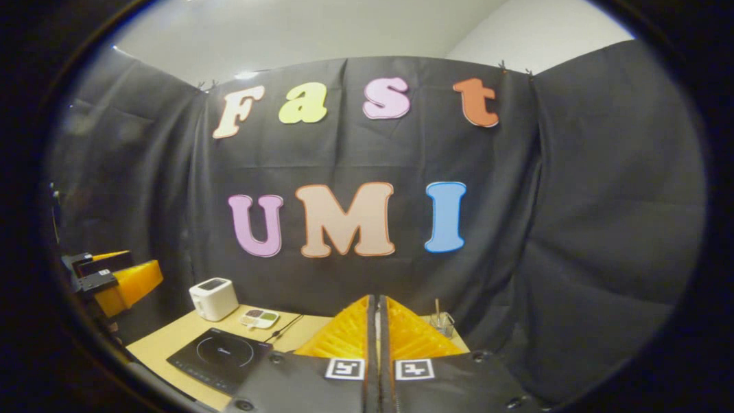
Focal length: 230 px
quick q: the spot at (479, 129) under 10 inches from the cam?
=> No.
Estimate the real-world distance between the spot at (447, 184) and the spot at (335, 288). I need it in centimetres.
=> roughly 65.9 centimetres
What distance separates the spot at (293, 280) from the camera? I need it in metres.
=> 0.850 metres or so.
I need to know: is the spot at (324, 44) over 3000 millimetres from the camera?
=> No.
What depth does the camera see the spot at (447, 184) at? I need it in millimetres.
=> It's 818 millimetres away.
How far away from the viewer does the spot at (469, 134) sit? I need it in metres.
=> The spot at (469, 134) sits about 0.825 metres away.
